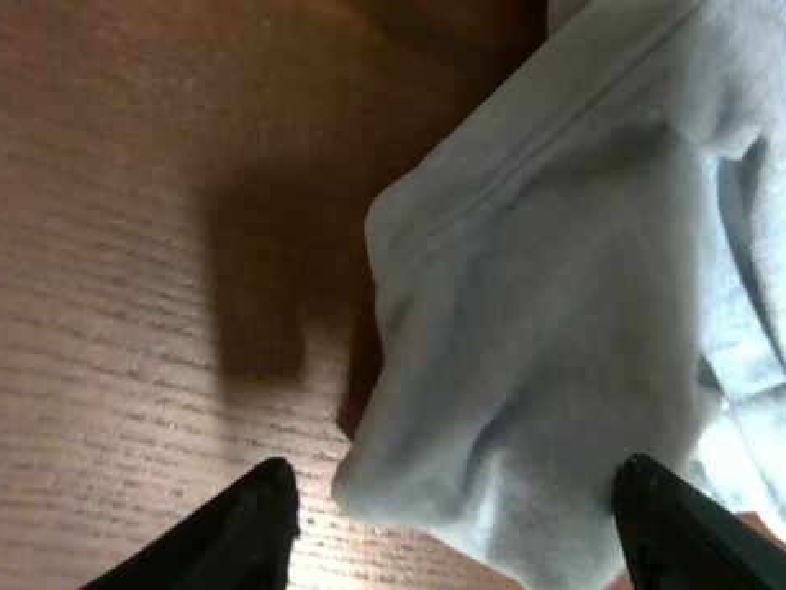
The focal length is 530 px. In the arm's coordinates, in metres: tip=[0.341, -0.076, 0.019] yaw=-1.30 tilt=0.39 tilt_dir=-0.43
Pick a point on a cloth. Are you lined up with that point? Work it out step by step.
Cloth: pixel (673, 253)
Spot straight below the gripper: (439, 458)
Error right in the image ≈ 0.046 m
Error up in the image ≈ 0.041 m
Image right, in the arm's axes = (cos(yaw), sin(yaw)) = (cos(-1.30), sin(-1.30)) = (0.267, -0.964)
Image up, in the arm's axes = (-sin(yaw), cos(yaw)) = (0.964, 0.267)
Move = error right × image right + error up × image up = 0.046 × (0.267, -0.964) + 0.041 × (0.964, 0.267) = (0.052, -0.033) m
Target = tip + move = (0.341, -0.076) + (0.052, -0.033) = (0.393, -0.109) m
Distance to move = √(0.052² + (-0.033)²) = 0.062 m
Lined up (within 0.02 m)? 0.062 ≥ 0.02, so no
